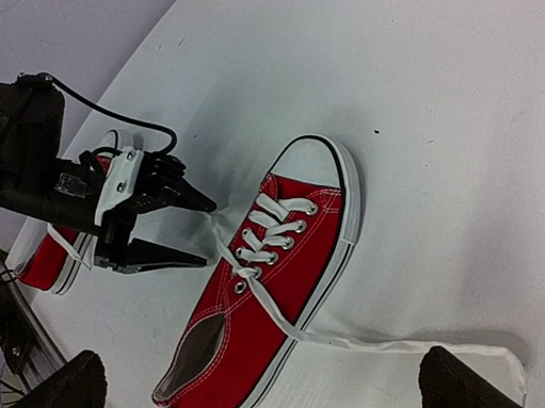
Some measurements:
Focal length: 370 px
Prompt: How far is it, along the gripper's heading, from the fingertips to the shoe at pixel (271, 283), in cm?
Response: approx. 13.2 cm

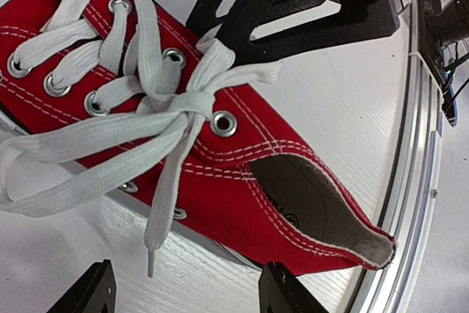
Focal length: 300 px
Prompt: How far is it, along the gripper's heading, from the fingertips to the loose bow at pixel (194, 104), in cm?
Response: approx. 2.6 cm

